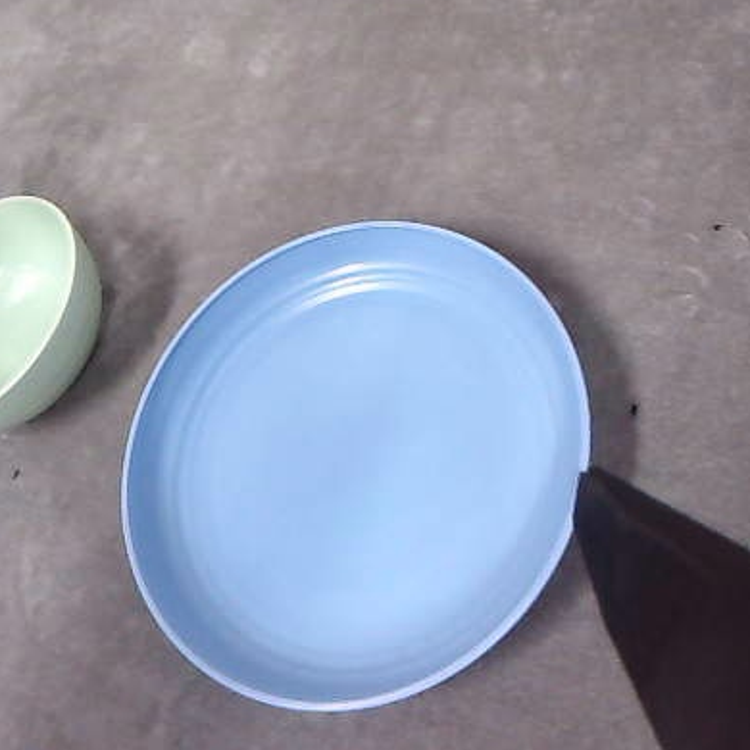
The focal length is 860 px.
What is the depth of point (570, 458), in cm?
30.4
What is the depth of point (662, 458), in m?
0.307
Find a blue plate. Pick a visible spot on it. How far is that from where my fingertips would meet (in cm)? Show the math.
Where the fingertips would meet: pixel (262, 498), depth ≈ 12.3 cm
Blue plate: pixel (362, 431), depth ≈ 36.2 cm
Ahead = object depth − fingertip depth = 36.2 − 12.3 = 23.9 cm
Right of the fingertips ≈ 4.3 cm
Down from the fingertips ≈ 3.0 cm
Distance = √(ahead² + right² + down²) = √(23.9² + 4.3² + 3.0²) = 24.5 cm
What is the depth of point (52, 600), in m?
0.402
